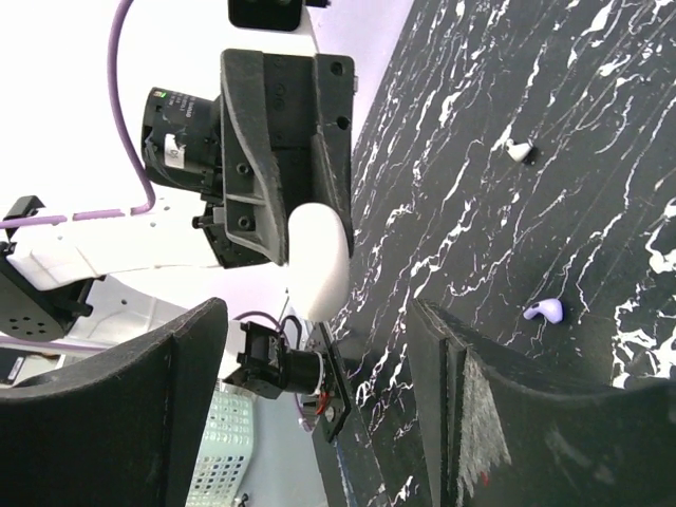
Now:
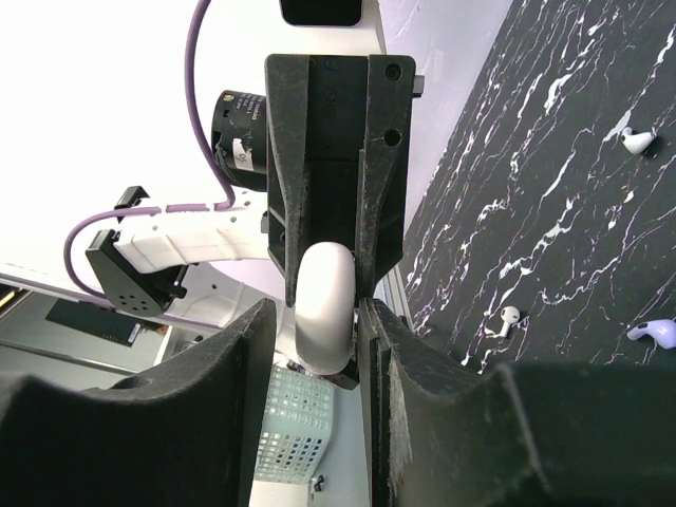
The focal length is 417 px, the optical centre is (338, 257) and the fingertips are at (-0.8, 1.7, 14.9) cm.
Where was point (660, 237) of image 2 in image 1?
[542, 230]
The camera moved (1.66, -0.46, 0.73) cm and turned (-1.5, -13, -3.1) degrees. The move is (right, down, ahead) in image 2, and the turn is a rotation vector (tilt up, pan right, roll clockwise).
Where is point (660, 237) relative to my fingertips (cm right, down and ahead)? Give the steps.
Same point in image 1: (542, 230)
Lens distortion: small, but there's too little parallax to triangulate reliably
Depth ≈ 26.3 cm
Right of the camera ≈ 20.6 cm
Down from the camera ≈ -1.3 cm
Offset = (right, down, depth) - fingertips = (20.6, -1.3, 26.3) - (-0.8, 1.7, 14.9) = (21.4, -3.0, 11.4) cm
Between the fingers? no
